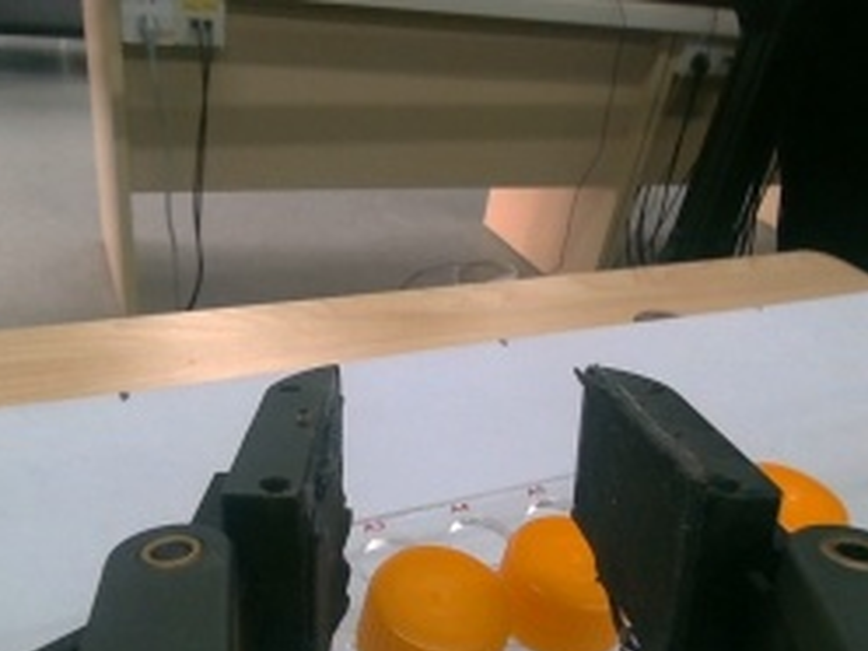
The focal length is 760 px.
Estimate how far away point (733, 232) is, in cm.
149.9
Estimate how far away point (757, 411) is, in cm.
39.1
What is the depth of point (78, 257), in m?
1.926
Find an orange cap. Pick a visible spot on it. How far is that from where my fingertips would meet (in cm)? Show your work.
Where the fingertips would meet: at (451, 433), depth ≈ 11.2 cm
Orange cap: at (432, 621), depth ≈ 10.2 cm
Forward = object depth - fingertip depth = 10.2 - 11.2 = -1.0 cm
Right of the fingertips ≈ -0.3 cm
Down from the fingertips ≈ 2.5 cm
Straight-line distance = √(forward² + right² + down²) = √((-1.0)² + (-0.3)² + 2.5²) = 2.7 cm
